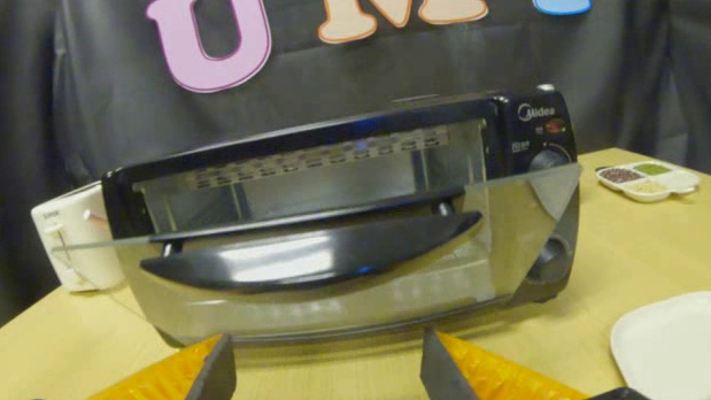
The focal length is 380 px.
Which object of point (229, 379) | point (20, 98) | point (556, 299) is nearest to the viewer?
point (229, 379)

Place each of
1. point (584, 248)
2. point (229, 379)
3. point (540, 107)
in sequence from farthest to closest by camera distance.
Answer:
point (584, 248) → point (540, 107) → point (229, 379)

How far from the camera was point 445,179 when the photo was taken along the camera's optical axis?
0.378 meters

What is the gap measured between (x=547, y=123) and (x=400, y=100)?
0.504m

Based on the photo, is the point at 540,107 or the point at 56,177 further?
the point at 56,177

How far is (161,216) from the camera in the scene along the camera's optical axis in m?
0.257

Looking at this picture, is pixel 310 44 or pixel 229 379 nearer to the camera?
pixel 229 379

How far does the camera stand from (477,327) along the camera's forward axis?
11.68 inches

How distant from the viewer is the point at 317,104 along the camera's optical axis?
716mm

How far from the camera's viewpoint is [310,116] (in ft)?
2.380

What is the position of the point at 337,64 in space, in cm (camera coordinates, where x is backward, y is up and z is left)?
(-68.7, 30.0, 3.3)

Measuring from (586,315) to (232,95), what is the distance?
29.02 inches

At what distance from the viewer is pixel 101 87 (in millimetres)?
724

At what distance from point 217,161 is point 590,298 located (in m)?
0.349

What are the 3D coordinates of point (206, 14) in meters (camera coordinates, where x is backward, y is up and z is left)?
(-0.667, 0.456, 0.313)

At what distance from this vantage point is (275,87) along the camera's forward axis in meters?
0.709

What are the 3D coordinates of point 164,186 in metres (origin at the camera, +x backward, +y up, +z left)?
(-0.240, 0.010, 0.134)

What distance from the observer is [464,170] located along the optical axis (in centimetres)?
30.2

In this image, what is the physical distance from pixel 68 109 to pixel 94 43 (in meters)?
0.213

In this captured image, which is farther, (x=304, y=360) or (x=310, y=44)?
(x=310, y=44)

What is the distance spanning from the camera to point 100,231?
444 mm

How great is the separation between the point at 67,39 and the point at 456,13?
3.182 feet

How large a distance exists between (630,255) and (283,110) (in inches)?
26.03
